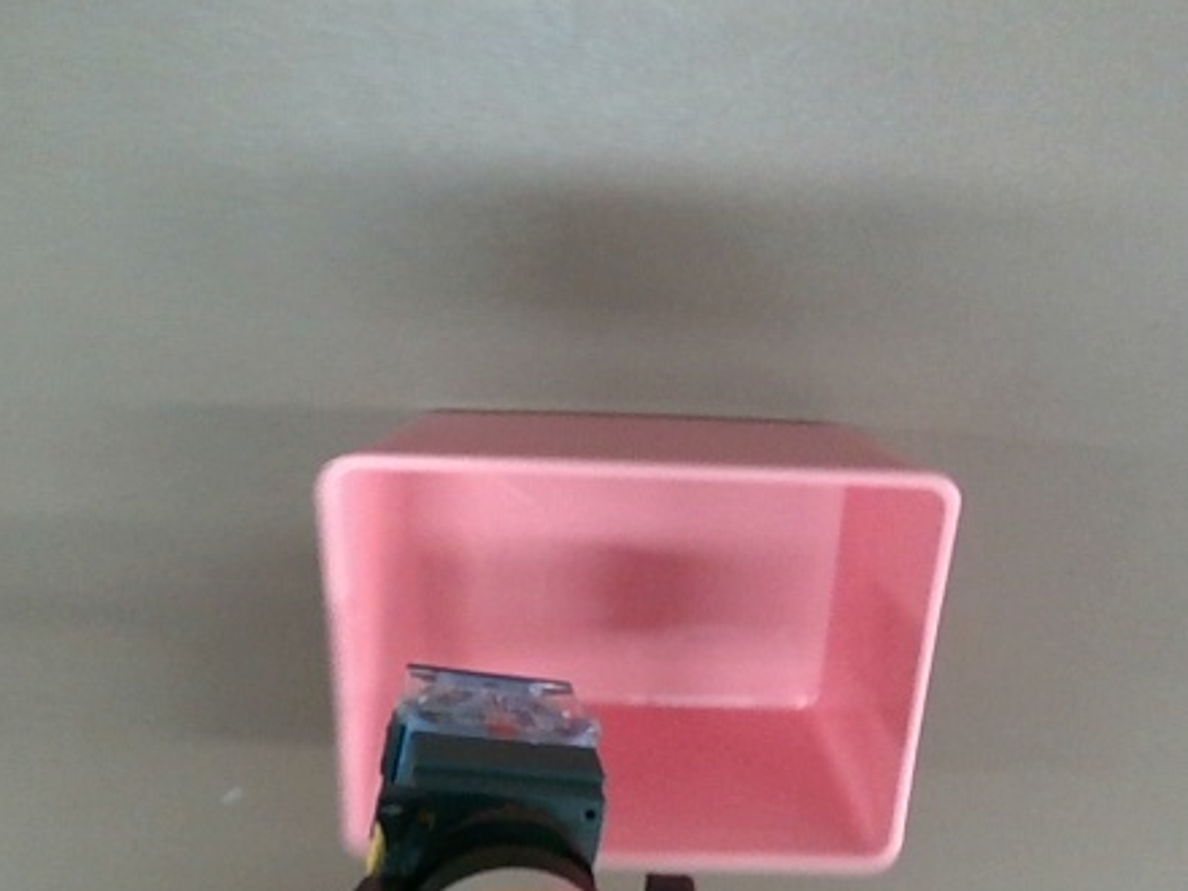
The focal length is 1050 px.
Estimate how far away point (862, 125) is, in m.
0.274
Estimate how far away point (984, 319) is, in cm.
29.3
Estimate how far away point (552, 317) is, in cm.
29.2
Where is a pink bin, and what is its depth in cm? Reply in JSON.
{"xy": [733, 579], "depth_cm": 31.9}
